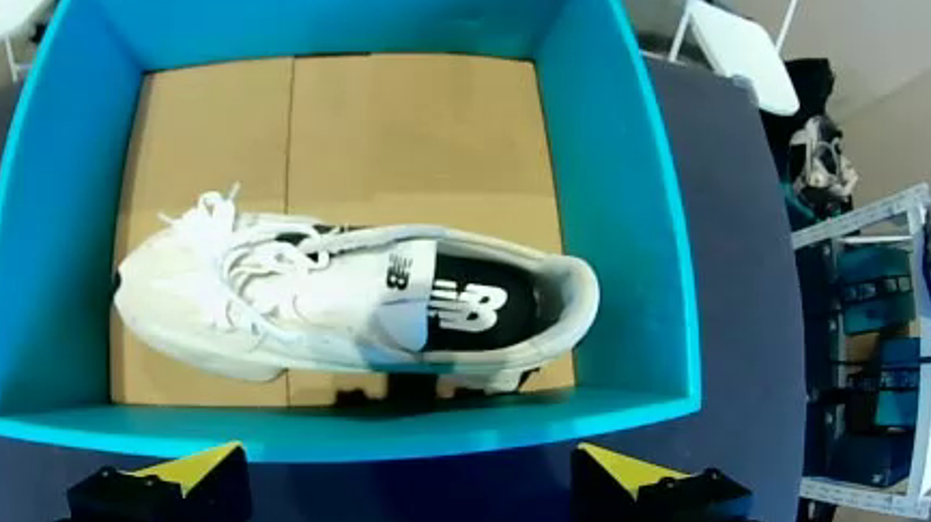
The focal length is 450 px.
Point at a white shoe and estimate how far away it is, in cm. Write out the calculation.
Pixel: (349, 299)
Edge pixels: (342, 372), (369, 226)
Apparent span = sqrt((369 - 342)^2 + (372 - 226)^2) = 148 px
True span ≈ 7.4 cm
Distance = focal length * true span / apparent span = 450 * 7.4 / 148 = 22.5 cm
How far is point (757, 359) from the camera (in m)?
0.351
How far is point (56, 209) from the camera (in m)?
0.225
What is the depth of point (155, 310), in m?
0.237
